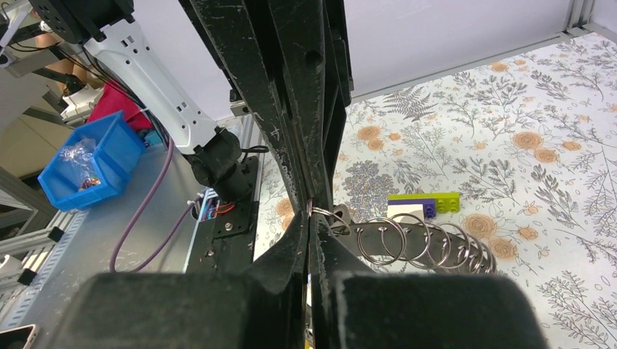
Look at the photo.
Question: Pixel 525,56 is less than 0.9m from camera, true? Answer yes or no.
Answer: yes

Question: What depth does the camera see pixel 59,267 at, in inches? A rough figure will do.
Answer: Close to 26in.

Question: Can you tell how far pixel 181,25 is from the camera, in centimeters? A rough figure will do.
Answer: 69cm, roughly.

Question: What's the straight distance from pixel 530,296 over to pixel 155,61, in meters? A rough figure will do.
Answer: Around 0.55m, point to point.

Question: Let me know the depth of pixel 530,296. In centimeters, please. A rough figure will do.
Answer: It's roughly 35cm from the lens.

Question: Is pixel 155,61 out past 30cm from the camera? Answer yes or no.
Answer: yes

